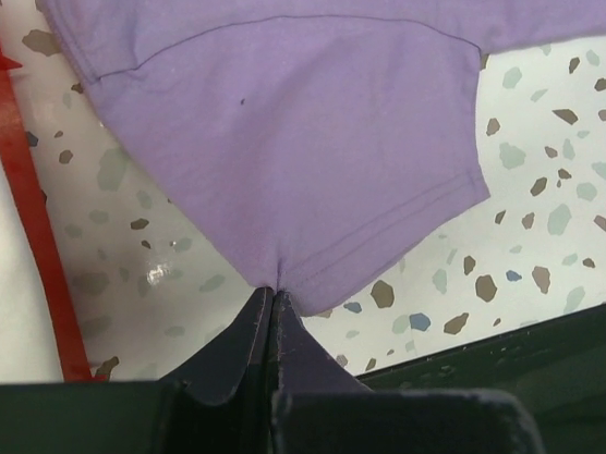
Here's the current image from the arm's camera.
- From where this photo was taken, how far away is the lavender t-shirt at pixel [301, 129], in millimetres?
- Estimated at 242 millimetres.
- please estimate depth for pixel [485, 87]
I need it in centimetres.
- Roughly 26.0 centimetres from the viewpoint.
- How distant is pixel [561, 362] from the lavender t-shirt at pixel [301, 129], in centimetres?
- Estimated: 24.0 centimetres.
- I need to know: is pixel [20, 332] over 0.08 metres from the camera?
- Yes.
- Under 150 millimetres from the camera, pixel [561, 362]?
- No.
